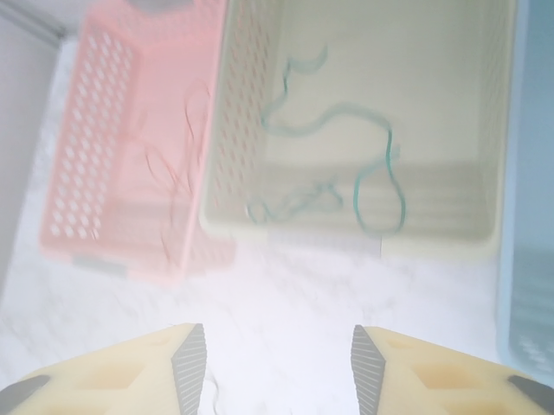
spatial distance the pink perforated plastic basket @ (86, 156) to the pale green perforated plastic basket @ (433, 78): 380 mm
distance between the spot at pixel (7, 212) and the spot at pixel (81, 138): 279 mm
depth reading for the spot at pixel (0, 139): 549 mm
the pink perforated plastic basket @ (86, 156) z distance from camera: 404 mm
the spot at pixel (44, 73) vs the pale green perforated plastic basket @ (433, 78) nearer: The pale green perforated plastic basket @ (433, 78)
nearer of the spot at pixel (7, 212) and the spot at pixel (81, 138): The spot at pixel (81, 138)
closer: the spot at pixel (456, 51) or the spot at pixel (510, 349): The spot at pixel (510, 349)
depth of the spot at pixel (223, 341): 342 mm
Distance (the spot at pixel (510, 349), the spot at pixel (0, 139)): 706 mm
